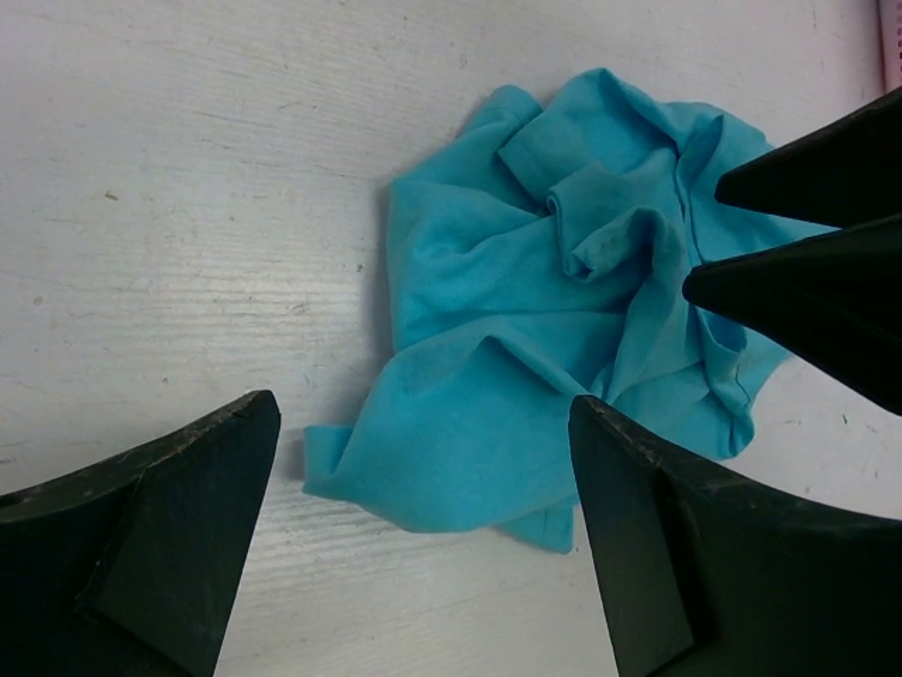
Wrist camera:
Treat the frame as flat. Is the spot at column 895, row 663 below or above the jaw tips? below
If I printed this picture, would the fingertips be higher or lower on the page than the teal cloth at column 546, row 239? lower
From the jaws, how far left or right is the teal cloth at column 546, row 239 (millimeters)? 51 mm right
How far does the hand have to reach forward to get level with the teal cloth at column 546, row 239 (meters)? about 0.109 m
